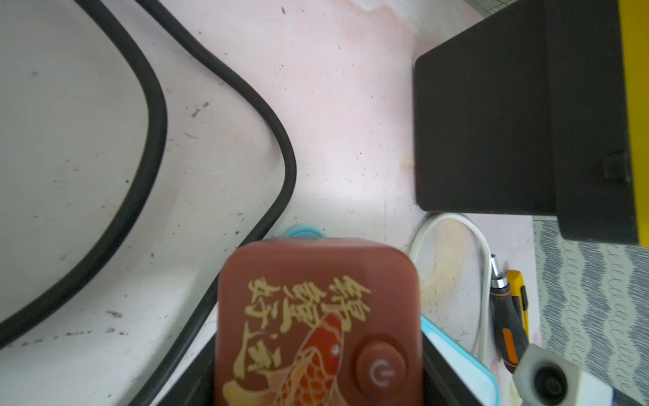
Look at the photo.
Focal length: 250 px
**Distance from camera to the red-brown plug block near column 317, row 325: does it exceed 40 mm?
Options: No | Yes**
Yes

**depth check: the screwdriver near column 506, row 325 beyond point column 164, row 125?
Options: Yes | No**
Yes

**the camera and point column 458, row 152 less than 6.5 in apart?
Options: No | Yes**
No

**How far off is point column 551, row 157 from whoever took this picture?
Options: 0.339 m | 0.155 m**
0.155 m

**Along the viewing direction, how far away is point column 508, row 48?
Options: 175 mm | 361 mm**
175 mm

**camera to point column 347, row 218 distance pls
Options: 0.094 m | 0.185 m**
0.185 m

